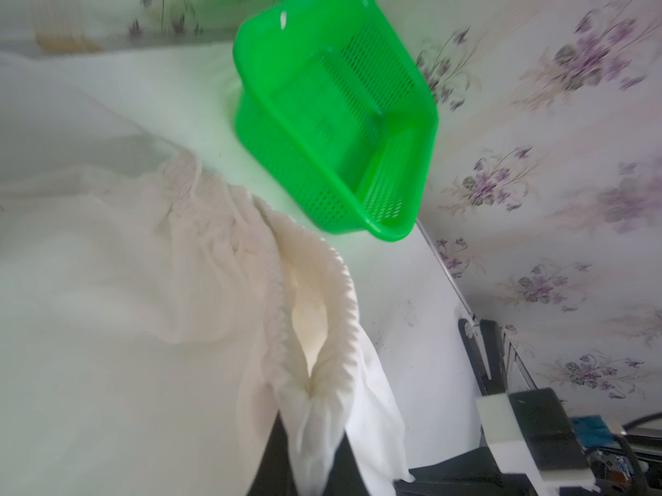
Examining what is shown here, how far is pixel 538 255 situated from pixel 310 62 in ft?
1.82

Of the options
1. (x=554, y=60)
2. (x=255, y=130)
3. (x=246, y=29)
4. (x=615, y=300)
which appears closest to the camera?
(x=246, y=29)

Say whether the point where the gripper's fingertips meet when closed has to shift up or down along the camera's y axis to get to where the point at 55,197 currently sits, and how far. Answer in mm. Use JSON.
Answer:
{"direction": "up", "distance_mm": 85}

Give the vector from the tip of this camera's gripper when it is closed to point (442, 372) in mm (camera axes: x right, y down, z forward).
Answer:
(188, 143, 379)

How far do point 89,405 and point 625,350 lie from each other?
866 mm

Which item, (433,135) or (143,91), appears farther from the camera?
(433,135)

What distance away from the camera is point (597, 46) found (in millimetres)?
405

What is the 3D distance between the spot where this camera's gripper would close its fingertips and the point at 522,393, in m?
0.18

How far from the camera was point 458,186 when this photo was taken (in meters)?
0.59

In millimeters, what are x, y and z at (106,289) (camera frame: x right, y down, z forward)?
(-171, 29, 201)

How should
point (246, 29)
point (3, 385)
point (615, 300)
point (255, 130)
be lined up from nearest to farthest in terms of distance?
point (3, 385)
point (246, 29)
point (255, 130)
point (615, 300)

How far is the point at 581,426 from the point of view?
19.0cm

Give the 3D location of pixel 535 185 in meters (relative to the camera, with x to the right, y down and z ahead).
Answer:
(0.368, -0.106, 0.528)

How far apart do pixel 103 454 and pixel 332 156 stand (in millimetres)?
395

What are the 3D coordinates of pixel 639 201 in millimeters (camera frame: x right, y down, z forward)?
(487, -69, 473)

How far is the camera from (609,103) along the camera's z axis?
428 millimetres

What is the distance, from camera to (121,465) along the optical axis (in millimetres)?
183

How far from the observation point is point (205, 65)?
0.32 m

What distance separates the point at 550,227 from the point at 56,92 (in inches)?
28.62

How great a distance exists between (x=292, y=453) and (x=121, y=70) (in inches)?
13.39

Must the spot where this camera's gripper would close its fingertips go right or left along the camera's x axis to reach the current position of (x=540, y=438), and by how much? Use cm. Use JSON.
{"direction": "right", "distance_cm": 13.3}

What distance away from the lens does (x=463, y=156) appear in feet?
1.83

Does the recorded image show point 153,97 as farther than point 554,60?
No

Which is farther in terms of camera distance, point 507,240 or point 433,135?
point 507,240

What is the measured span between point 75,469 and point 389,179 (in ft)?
1.42

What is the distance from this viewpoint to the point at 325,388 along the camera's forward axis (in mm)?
78

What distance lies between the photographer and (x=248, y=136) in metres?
0.31
